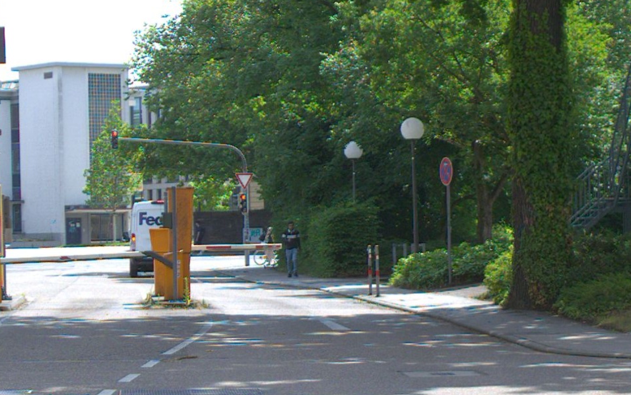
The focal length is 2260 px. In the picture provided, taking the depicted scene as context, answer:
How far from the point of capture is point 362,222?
65476mm

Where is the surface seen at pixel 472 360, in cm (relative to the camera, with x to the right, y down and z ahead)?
(171, 176, 2473)

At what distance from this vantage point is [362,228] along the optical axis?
65.5m

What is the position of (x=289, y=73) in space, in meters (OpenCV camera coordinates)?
(-0.86, -4.00, 73.99)

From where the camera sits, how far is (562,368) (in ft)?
75.9

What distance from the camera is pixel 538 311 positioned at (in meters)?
34.4

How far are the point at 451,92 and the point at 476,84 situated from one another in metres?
1.38

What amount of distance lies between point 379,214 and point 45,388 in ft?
148

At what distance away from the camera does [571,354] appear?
26.0 meters

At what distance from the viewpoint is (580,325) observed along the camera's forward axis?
3087cm

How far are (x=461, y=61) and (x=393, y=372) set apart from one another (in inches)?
1147

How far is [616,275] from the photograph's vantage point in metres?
34.1

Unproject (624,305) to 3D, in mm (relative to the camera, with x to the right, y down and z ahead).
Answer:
(4321, 1505, 31906)

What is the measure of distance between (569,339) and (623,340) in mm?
704

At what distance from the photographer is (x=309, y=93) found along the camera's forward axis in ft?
251

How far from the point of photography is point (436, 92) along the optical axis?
56213mm
